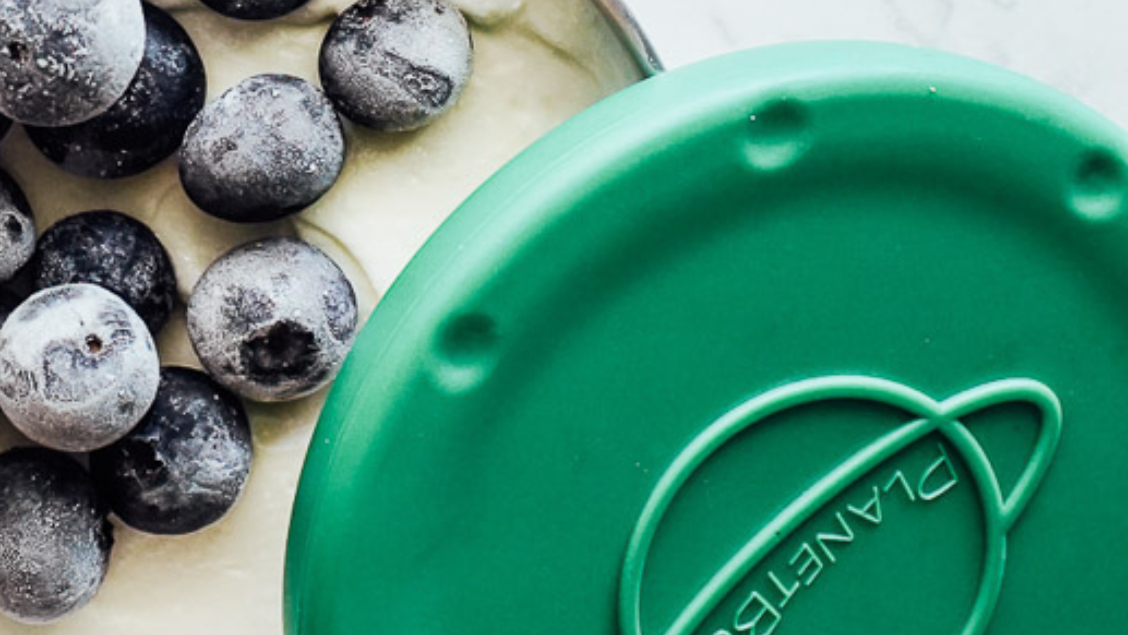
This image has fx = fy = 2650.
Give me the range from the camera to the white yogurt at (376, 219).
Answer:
approximately 24.6 cm
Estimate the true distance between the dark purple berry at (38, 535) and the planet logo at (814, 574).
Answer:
approximately 6.9 cm
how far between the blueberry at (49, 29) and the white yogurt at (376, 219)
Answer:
approximately 4.0 cm
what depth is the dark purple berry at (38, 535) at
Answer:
approximately 23.3 cm
